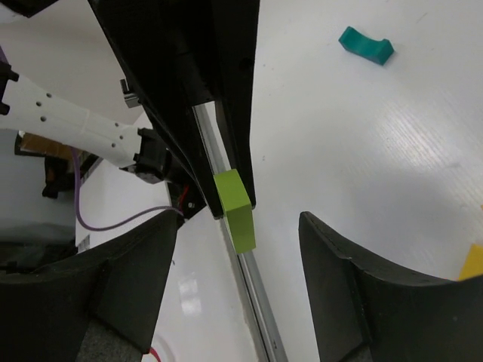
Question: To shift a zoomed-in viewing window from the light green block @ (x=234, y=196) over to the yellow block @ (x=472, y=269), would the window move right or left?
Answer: Right.

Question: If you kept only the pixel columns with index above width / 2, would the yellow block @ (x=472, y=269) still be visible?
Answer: Yes.

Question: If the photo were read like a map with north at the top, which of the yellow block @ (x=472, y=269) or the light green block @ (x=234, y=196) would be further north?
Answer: The light green block.

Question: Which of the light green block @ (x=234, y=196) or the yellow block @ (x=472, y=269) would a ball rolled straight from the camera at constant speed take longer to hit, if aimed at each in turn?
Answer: The yellow block.

